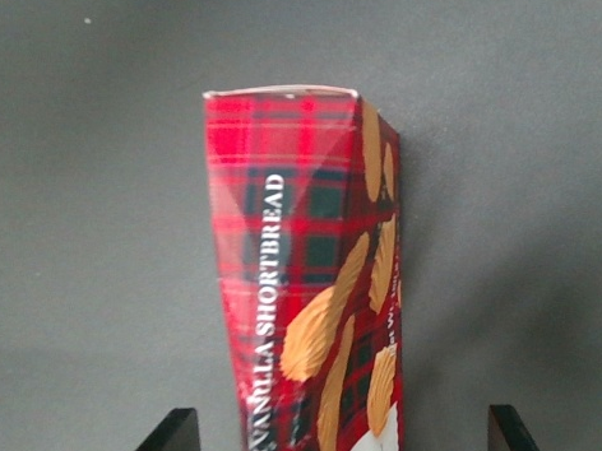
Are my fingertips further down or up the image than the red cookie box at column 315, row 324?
Down.

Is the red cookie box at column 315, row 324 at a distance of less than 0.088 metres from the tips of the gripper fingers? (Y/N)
Y.

